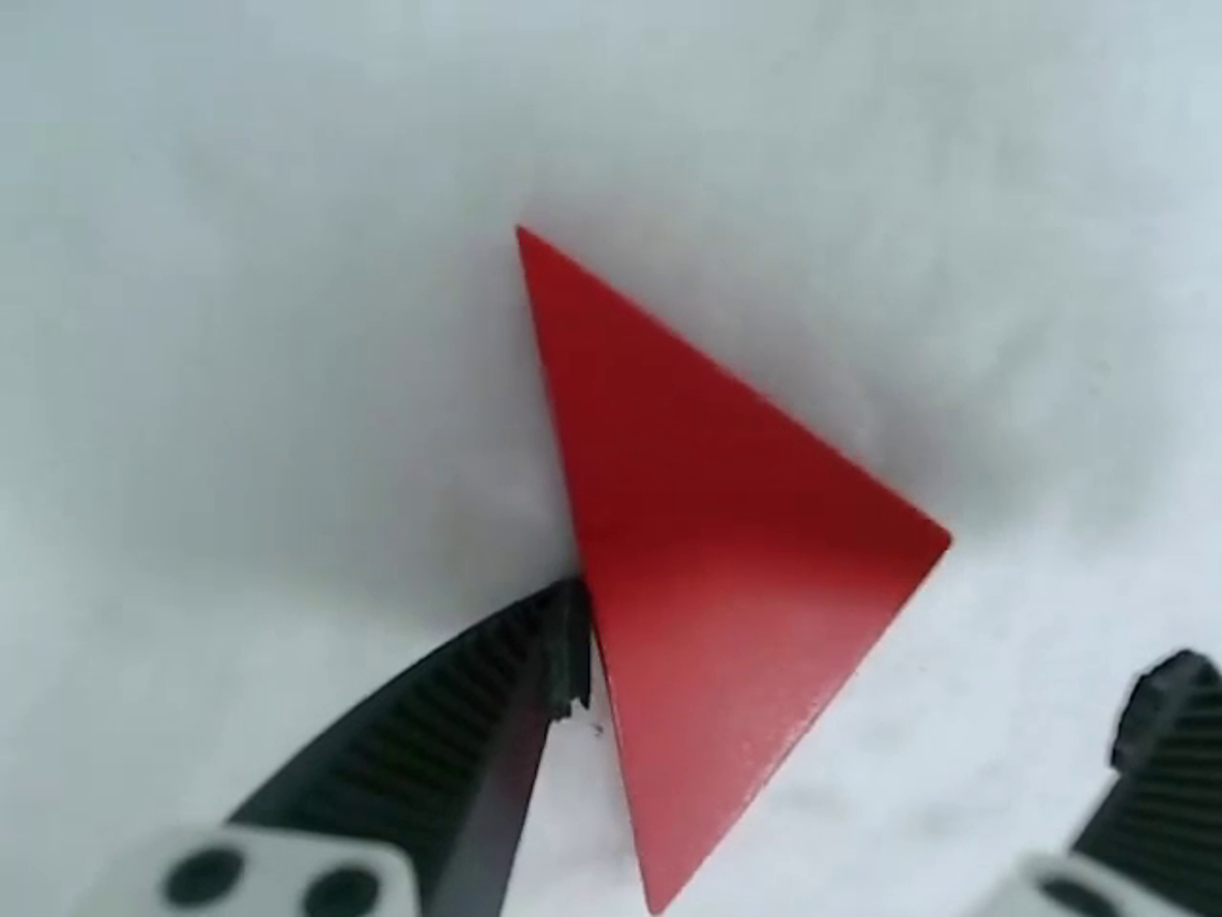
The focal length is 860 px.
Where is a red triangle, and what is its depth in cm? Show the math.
Pixel: (707, 574)
Opposite edges: (583, 571), (913, 506)
Size in pixels = √((913 − 583)² + (571 − 506)²) = 336 px
Actual size ≈ 4.4 cm
Distance from the camera = focal length × actual size / size in pixels = 860 × 4.4 / 336 = 11.3 cm
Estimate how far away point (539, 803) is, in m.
0.13
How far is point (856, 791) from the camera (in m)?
0.14
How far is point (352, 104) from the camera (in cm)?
9.7
